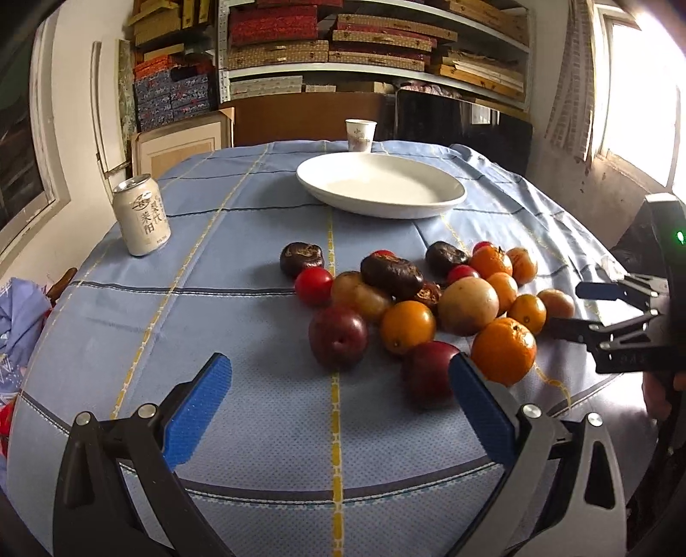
Operator: Between the white drink can near (141, 216) and the blue checked tablecloth near (257, 428), which is further from where the shot was taken? Answer in a sentence.
Robot: Of the blue checked tablecloth near (257, 428) and the white drink can near (141, 216), the one with the larger depth is the white drink can.
Operator: Can you tell how far the surface at (462, 166) is from the camera? Answer in a sentence.
Robot: The image puts the surface at (462, 166) at a depth of 0.578 m.
Operator: What's the range from the camera to the empty white plate near (381, 184)? Answer in a sentence.
Robot: The distance from the camera to the empty white plate near (381, 184) is 0.423 m.
Operator: Could you work out the distance between the empty white plate near (381, 184) and the paper cup near (360, 134)? Answer in a sentence.
Robot: The paper cup near (360, 134) lies at a distance from the empty white plate near (381, 184) of about 0.219 m.
Operator: how about the paper cup near (360, 134), is it farther than 0.3 m from the camera
Robot: yes
